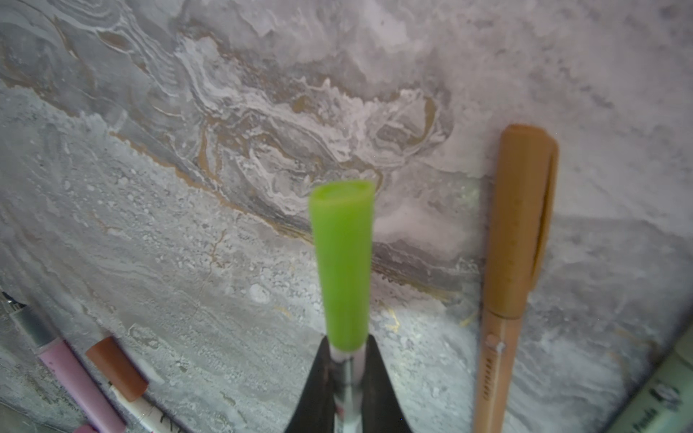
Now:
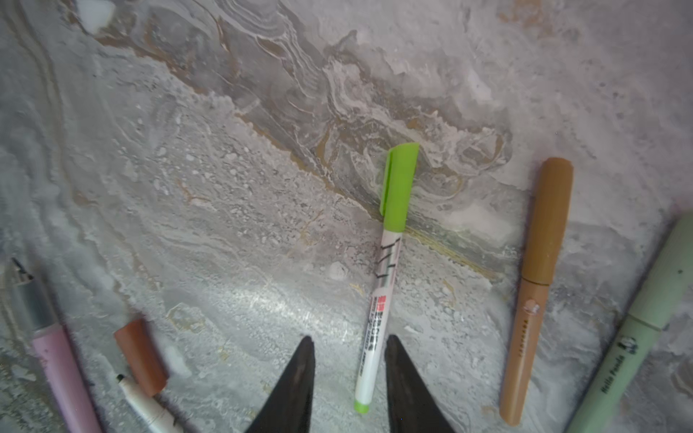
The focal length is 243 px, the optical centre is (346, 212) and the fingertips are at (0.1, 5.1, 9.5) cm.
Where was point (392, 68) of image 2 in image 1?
[255, 29]
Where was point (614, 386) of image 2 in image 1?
out of view
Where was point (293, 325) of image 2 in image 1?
[232, 345]
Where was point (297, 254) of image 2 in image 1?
[215, 277]
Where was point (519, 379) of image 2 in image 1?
[490, 421]
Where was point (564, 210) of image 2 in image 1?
[541, 210]
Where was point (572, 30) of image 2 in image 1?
out of view
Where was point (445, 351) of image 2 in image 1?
[397, 378]
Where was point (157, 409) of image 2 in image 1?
[145, 408]
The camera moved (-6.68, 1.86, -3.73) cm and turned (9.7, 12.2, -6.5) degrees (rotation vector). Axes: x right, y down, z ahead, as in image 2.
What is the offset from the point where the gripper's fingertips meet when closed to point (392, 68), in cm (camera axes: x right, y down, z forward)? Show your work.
Same point in image 1: (255, 29)
Lens distortion: small
With the camera's turn undone = (255, 29) rotated by (-9.7, -12.2, 6.5) degrees = (224, 62)
Disparity in x = 224 − 392 = -168 px
Pixels from centre = 224 − 346 = -122 px
Depth = (focal length × move right − pixels from centre × move ahead) / disparity = (243 × (-6.68) − (-122) × (-3.73)) / (-168) = (-1623.24 − 455.06) / (-168) = -2078.3 / (-168) = 12.4 cm
Right of the camera ≈ 2.4 cm
Down from the camera ≈ -6.8 cm
Offset = (right, down, depth) − fingertips = (2.4, -6.8, 12.4) − (0.1, 5.1, 9.5) = (2.3, -11.9, 2.9) cm
Is that point where the fingertips would close? no
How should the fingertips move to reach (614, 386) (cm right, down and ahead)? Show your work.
Same point in image 1: out of view, so can't triangulate
Depth by eye ≈ 13.0 cm
Right of the camera ≈ 14.4 cm
Down from the camera ≈ 8.7 cm
Offset = (right, down, depth) − fingertips = (14.4, 8.7, 13.0) − (0.1, 5.1, 9.5) = (14.3, 3.6, 3.5) cm
Is that point where the fingertips would close? no
